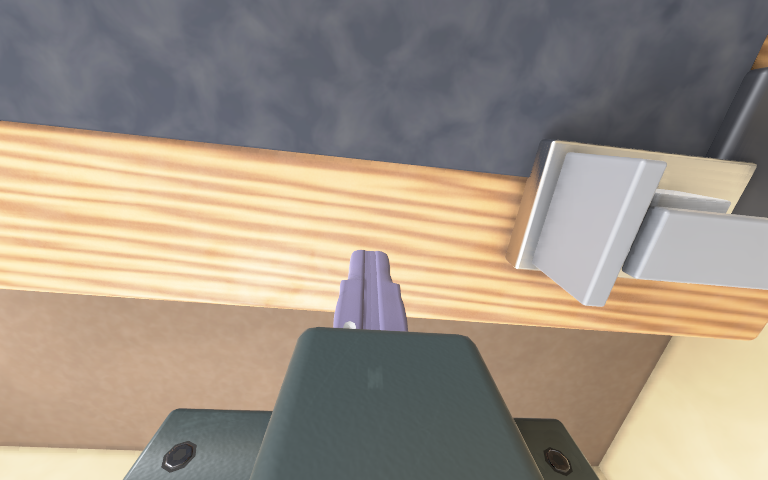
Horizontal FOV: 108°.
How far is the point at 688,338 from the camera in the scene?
1.255 metres

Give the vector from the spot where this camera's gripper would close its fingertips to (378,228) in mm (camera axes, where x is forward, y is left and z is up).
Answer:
(157, -3, 27)

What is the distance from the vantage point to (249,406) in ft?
4.545

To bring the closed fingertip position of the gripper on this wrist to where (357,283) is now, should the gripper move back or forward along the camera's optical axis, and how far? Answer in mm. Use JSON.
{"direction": "back", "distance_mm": 42}

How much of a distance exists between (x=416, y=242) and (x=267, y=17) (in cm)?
25.8

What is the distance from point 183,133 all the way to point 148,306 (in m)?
1.249

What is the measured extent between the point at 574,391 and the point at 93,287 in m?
1.853

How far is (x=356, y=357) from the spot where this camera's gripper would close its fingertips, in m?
0.126

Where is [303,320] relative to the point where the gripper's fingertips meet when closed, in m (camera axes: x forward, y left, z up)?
(1.051, 0.342, -0.337)

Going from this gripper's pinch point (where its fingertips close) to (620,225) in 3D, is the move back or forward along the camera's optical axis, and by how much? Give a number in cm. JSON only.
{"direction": "forward", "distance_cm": 4.2}

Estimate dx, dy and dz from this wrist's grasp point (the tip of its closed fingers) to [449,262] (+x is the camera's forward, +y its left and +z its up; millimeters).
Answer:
(176, -89, -14)

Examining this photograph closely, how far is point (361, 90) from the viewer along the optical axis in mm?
268

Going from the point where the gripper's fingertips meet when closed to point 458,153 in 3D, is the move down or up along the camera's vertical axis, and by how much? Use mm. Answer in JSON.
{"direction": "up", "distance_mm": 104}

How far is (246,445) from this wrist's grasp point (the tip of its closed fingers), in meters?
0.121

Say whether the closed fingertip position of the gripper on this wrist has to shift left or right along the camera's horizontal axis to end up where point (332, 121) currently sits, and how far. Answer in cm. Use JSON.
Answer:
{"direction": "left", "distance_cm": 4.2}

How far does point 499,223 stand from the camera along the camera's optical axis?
328mm

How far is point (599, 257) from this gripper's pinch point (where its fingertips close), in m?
0.188

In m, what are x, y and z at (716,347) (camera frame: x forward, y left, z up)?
(1.155, -1.372, -0.443)

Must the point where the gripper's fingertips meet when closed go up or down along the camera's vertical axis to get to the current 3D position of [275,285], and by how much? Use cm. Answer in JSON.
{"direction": "down", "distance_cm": 4.2}

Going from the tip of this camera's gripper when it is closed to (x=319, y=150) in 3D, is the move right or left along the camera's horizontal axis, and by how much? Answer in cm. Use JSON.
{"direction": "left", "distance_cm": 5.7}
